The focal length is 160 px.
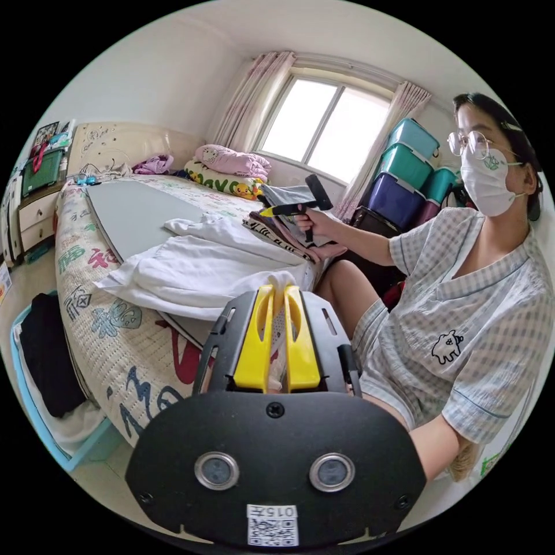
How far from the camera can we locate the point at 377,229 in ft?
3.74

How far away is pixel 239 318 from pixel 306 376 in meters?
0.05

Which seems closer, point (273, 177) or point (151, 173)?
point (151, 173)

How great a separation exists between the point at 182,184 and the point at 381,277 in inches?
80.44

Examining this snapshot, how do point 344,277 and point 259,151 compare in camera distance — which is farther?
point 259,151

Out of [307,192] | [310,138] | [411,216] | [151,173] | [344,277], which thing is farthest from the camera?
[310,138]

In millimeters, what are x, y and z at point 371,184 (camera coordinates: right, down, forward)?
(956, -1016, 1343)

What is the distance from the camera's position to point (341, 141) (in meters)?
1.55

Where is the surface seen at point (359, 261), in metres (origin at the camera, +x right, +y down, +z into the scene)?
(0.686, -0.176, 1.290)

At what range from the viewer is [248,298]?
0.10m

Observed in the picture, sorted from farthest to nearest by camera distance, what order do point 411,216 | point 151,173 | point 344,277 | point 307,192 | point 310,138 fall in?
point 310,138 → point 151,173 → point 411,216 → point 307,192 → point 344,277

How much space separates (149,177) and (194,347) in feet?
6.45

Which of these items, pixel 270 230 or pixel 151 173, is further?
pixel 151 173

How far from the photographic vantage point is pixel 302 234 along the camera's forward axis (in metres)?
0.68

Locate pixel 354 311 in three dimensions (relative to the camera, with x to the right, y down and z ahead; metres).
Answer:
(0.276, 0.110, 0.558)

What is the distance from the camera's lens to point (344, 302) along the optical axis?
0.60 metres

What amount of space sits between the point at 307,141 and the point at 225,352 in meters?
2.60

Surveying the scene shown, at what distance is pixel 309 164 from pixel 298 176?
0.32 meters

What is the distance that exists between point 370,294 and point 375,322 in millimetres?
113

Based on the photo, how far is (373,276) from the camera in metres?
1.27

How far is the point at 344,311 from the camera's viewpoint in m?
0.59

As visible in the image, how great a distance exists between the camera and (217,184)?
1.44 metres

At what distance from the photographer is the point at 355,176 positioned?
1431 millimetres
